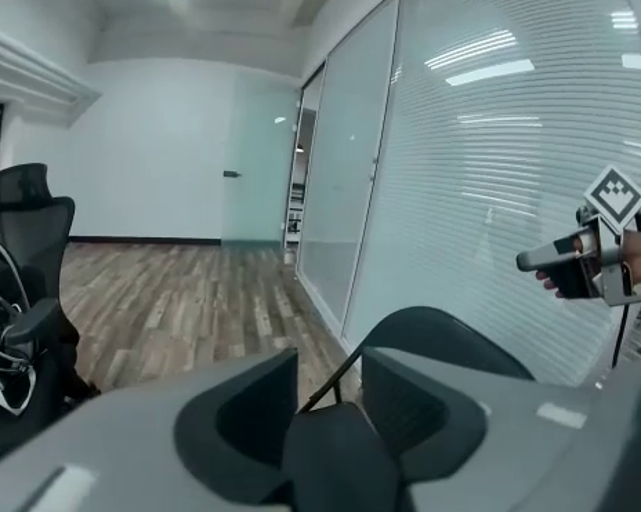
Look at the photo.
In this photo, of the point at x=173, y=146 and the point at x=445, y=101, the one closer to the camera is the point at x=445, y=101.
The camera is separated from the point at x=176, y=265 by 6.2 feet.
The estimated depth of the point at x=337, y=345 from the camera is 4.2 feet.
